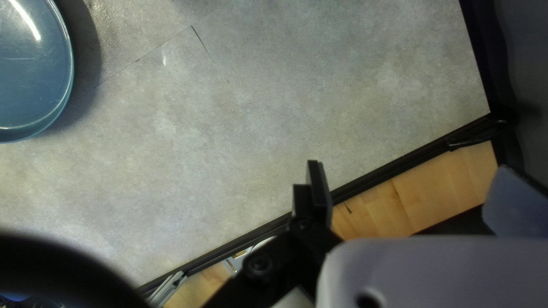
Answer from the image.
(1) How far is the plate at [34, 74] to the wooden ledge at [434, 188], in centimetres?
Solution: Looks like 59.0 cm.
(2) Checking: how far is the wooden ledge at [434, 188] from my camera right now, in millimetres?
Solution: Looks like 479 mm.
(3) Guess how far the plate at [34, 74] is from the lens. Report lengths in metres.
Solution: About 0.385 m.
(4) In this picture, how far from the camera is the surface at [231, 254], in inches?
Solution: About 19.4 in.
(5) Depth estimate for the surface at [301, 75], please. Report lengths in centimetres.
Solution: Depth: 39.9 cm.
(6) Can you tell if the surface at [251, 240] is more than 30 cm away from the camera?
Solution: yes
